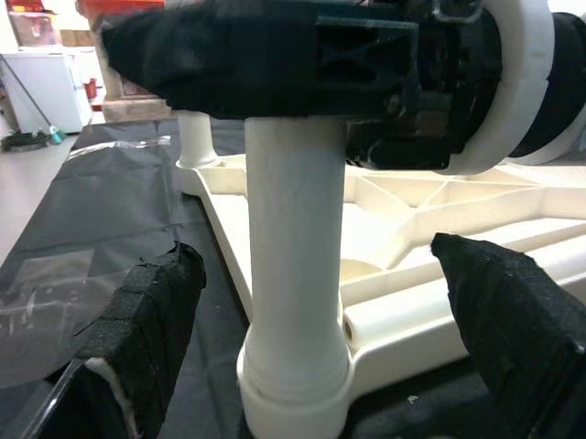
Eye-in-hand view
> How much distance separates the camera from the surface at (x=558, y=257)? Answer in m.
0.212 meters, roughly.
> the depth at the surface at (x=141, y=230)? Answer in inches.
14.6 inches.
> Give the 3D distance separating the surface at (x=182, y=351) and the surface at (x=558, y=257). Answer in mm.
~216 millimeters
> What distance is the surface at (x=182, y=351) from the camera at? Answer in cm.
Close to 8.6 centimeters.
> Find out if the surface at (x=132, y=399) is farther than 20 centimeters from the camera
nope
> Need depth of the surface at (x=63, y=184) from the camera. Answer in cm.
It's roughly 48.8 centimeters from the lens.
